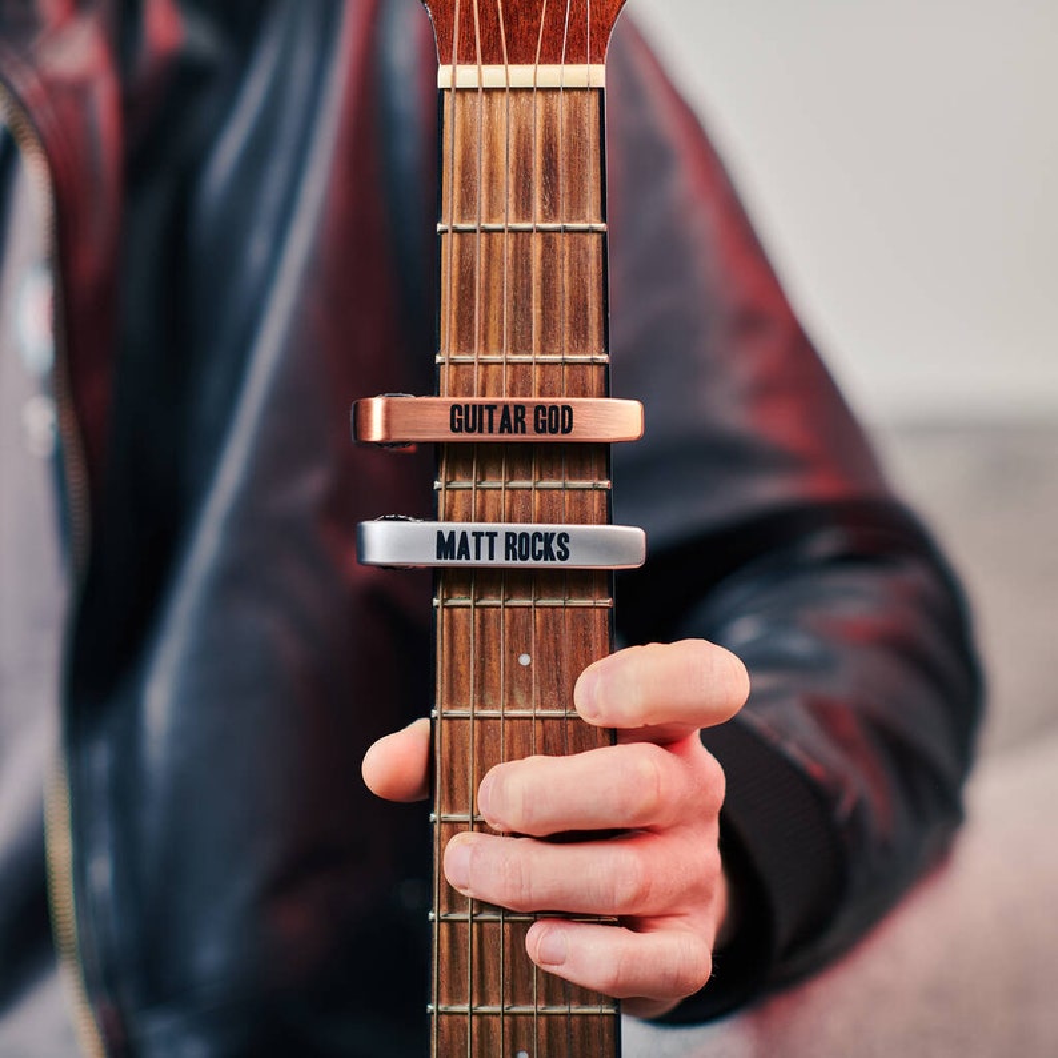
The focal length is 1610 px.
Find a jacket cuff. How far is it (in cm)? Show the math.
Location: (765, 869)
Edges: (749, 1000), (778, 749)
Size in pixels = √((778 − 749)² + (1000 − 749)²) = 253 px
Actual size ≈ 8.0 cm
Depth = focal length × actual size ÷ size in pixels = 1610 × 8.0 ÷ 253 = 50.9 cm
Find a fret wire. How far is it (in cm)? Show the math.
Location: (528, 1010)
Edges: (431, 1009), (617, 1010)
Size in pixels = √((617 − 431)² + (1010 − 1009)²) = 186 px
Actual size ≈ 4.6 cm
Depth = focal length × actual size ÷ size in pixels = 1610 × 4.6 ÷ 186 = 39.8 cm
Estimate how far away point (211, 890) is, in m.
0.635
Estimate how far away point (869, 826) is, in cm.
56.4
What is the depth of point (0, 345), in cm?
69.8
